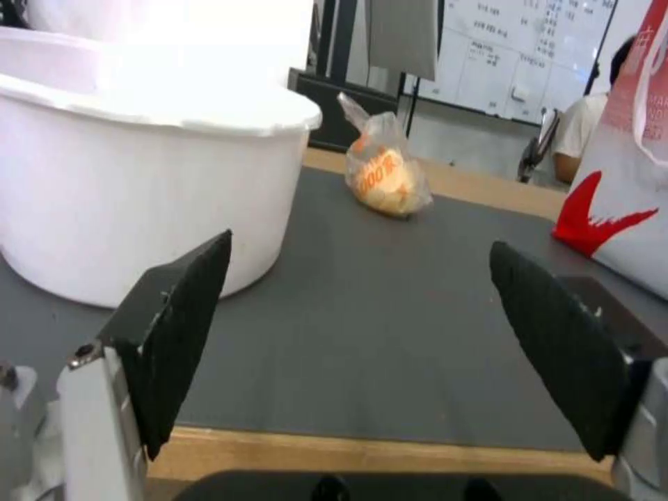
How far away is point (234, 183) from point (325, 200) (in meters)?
0.230

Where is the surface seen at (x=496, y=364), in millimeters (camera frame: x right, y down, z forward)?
(110, 57, 228)

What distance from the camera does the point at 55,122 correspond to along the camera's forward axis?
14.0 centimetres

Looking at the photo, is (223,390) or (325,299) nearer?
(223,390)

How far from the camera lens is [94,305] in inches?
7.38

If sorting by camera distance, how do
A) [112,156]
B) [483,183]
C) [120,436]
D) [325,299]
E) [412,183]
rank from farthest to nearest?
[483,183]
[412,183]
[325,299]
[112,156]
[120,436]

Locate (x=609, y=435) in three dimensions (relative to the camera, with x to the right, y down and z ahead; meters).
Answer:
(0.065, 0.032, 0.079)

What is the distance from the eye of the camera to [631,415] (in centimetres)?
7.6

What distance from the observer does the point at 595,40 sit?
107.94 inches

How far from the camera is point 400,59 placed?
5.863ft

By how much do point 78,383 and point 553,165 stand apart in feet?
7.694

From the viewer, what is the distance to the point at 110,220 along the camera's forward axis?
164 mm

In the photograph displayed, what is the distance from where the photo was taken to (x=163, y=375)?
83 millimetres

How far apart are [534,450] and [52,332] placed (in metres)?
0.255

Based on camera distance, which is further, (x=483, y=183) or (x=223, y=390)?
(x=483, y=183)

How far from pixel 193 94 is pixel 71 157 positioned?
19.1cm

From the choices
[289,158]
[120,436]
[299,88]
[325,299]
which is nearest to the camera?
[120,436]

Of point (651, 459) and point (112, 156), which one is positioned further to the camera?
point (112, 156)

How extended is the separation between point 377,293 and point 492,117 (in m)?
3.083

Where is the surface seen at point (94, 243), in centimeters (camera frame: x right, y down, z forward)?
(-12.1, -0.3, 16.9)

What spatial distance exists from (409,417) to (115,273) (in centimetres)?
16.7

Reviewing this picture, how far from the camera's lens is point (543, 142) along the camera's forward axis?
2075 millimetres

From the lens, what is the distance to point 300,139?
8.57 inches
